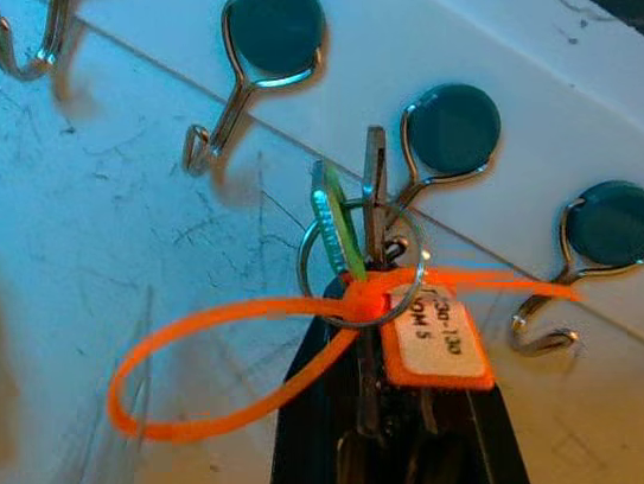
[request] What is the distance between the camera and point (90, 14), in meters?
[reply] 0.116 meters
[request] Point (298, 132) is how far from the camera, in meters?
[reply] 0.122 meters
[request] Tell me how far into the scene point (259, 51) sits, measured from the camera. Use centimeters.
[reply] 11.4 centimeters
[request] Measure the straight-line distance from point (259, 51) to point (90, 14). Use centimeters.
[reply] 4.3 centimeters
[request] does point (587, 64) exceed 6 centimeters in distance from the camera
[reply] yes
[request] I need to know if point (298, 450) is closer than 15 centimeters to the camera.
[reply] yes
